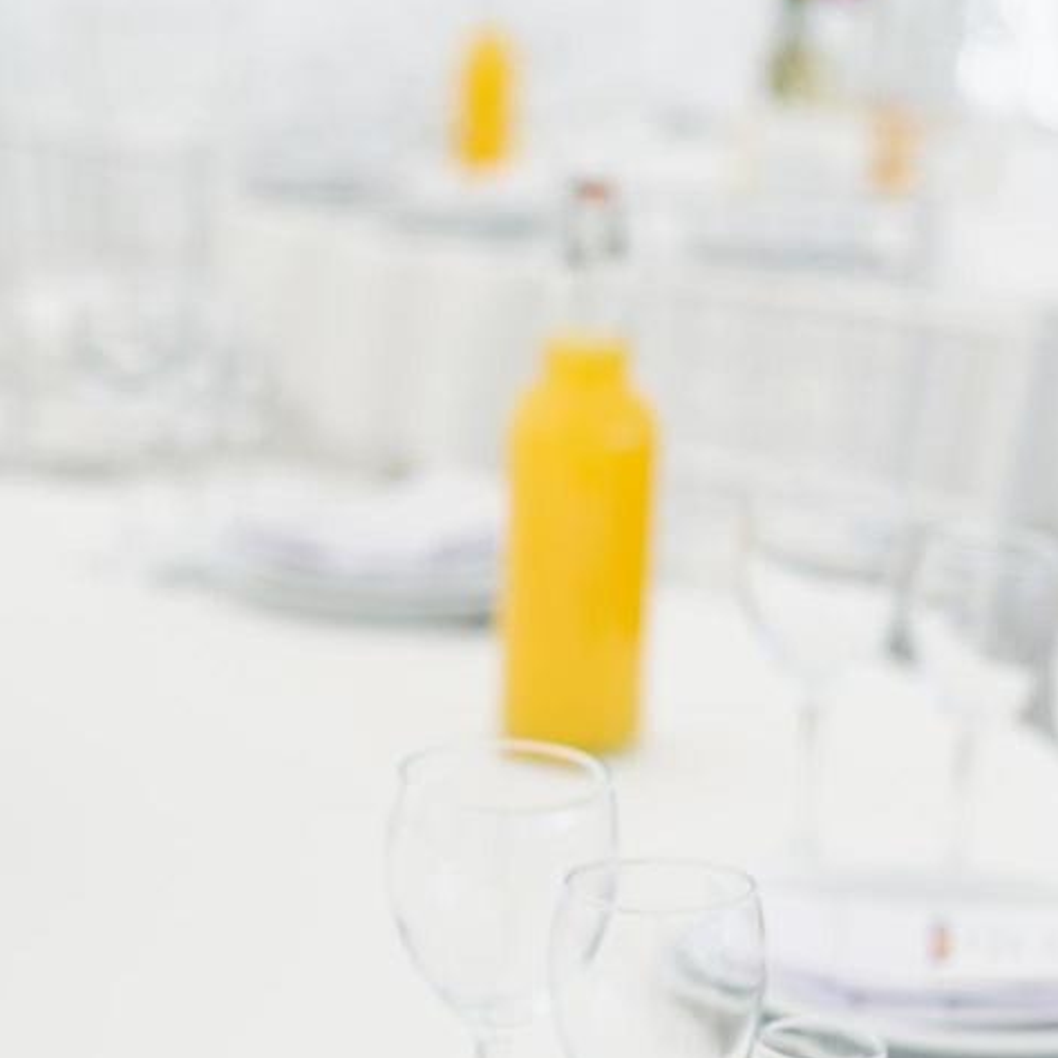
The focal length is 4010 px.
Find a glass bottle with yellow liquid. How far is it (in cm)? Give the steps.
Position in the image: (578, 511)
Opposite edges: (569, 743), (596, 184)
Span in pixels = sqrt((596 - 569)^2 + (743 - 184)^2) = 560 px
Physical span ≈ 27.8 cm
Distance = focal length * physical span / span in pixels = 4010 * 27.8 / 560 = 199.1 cm
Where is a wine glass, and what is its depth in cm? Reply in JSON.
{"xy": [490, 971], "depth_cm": 144.1}
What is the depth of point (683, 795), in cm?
200.0
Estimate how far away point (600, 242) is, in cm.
193.2
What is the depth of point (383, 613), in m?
2.360
